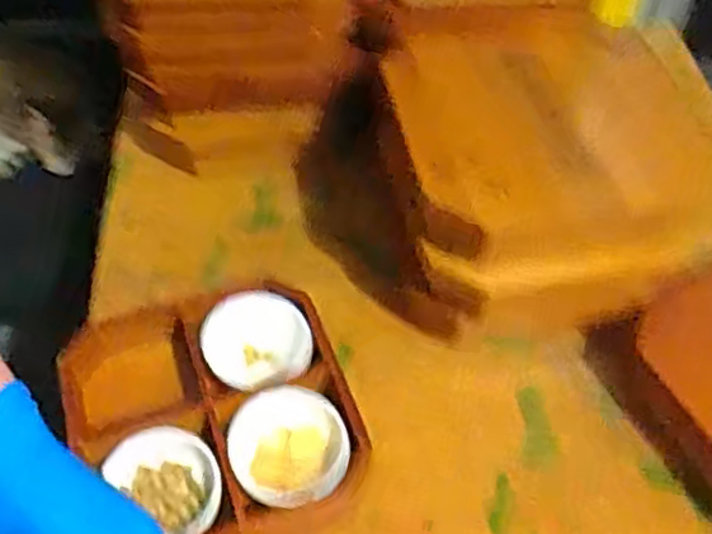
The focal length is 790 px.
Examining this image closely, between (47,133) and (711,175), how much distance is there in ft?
2.861

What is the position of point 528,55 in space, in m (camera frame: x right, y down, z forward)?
(0.154, -0.189, 0.705)

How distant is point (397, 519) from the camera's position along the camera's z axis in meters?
0.584

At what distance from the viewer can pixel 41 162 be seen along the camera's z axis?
114.1 centimetres

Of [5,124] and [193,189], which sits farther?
[5,124]

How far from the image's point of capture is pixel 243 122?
74.3 centimetres

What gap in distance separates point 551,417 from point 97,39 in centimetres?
92.8

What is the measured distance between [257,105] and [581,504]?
17.37 inches

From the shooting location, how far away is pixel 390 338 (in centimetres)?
70.8

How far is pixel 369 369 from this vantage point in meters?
0.696

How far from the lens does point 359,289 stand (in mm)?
736

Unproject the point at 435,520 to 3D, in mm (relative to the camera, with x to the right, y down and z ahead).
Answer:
(59, 187, 585)

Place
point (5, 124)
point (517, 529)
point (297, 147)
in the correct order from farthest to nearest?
point (5, 124) → point (297, 147) → point (517, 529)

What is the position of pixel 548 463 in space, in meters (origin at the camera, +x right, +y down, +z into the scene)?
(0.151, 0.154, 0.625)

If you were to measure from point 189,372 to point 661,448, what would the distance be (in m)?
0.375

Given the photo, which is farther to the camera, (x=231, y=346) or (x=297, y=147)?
(x=297, y=147)

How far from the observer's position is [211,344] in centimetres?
63.2

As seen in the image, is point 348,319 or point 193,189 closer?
point 348,319

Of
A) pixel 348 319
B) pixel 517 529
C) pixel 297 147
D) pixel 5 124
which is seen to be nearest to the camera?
pixel 517 529

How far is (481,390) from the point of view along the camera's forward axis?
0.671 metres

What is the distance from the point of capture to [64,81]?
3.997 ft

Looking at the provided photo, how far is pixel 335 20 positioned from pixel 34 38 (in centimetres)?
74.5

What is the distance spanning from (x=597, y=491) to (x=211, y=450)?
294mm
